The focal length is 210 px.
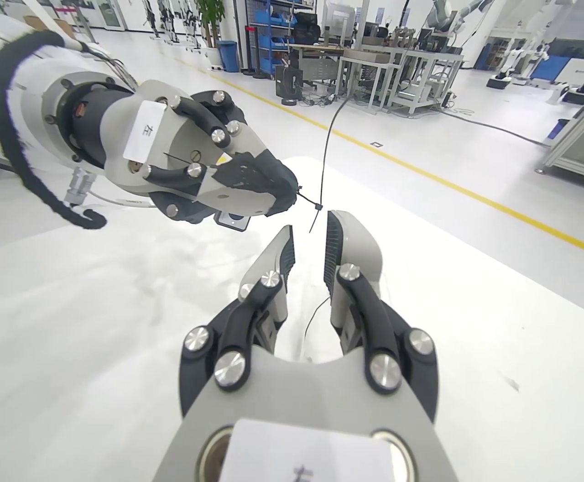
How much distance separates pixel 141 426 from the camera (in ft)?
0.539

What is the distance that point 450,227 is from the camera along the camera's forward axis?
145.3cm

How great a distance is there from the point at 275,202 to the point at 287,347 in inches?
6.53

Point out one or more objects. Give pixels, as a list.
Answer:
- black zip tie [324, 150]

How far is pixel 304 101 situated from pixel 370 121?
128.3cm

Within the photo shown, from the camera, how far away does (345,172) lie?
1.906m

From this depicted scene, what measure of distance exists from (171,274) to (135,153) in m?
0.188

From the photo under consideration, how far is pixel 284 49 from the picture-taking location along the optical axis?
3924mm

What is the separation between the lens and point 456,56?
297.7 cm

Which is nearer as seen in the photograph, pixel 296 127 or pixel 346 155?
pixel 346 155

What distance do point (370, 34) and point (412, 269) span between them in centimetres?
478.6

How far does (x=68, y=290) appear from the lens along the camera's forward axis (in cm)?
23.8

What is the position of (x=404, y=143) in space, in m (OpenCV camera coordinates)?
(1.188, -1.018, 2.517)

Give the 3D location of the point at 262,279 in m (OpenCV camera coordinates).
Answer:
(-0.020, 0.023, 0.086)

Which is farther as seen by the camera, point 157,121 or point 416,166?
point 416,166

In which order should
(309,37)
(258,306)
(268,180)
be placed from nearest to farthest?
1. (258,306)
2. (268,180)
3. (309,37)

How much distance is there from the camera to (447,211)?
5.209ft

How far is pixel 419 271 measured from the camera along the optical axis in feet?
1.006
